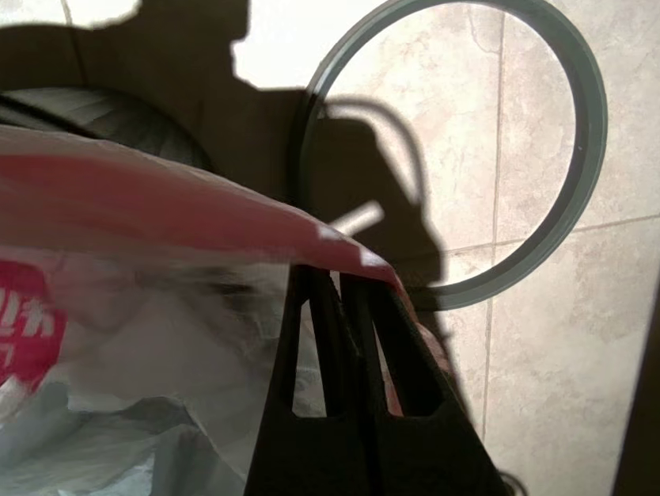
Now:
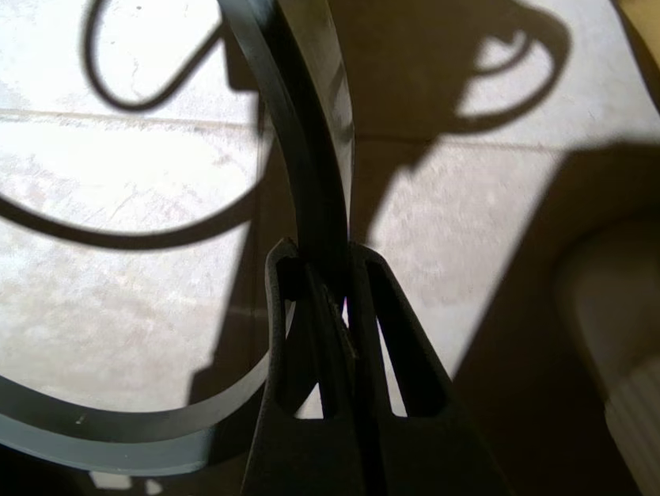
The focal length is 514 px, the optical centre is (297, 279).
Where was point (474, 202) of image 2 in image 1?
[626, 259]
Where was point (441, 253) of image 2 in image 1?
[611, 299]
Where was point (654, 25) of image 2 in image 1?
out of view
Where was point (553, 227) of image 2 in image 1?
out of view
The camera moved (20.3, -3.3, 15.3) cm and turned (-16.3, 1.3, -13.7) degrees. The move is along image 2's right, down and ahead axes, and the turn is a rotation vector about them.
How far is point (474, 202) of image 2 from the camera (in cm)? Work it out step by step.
Same point in image 1: (626, 259)
Lens distortion: small
Corrected for the turn = (626, 259) rotated by (16.3, -1.3, 13.7) degrees = (632, 191)
Disparity in x = 632 - 474 = 158 px
Pixels from centre = 632 - 297 = 335 px
Depth = (focal length * move right - pixels from centre * move ahead) / disparity = (514 * 20.3 - 335 * 15.3) / 158 = (10434.2 - 5125.5) / 158 = 5308.7 / 158 = 33.6 cm
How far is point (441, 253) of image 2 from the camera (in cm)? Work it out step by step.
Same point in image 1: (611, 299)
Lens distortion: small
Corrected for the turn = (611, 299) rotated by (16.3, -1.3, 13.7) degrees = (602, 226)
Disparity in x = 602 - 441 = 161 px
Pixels from centre = 602 - 297 = 305 px
Depth = (focal length * move right - pixels from centre * move ahead) / disparity = (514 * 20.3 - 305 * 15.3) / 161 = (10434.2 - 4666.5) / 161 = 5767.7 / 161 = 35.8 cm
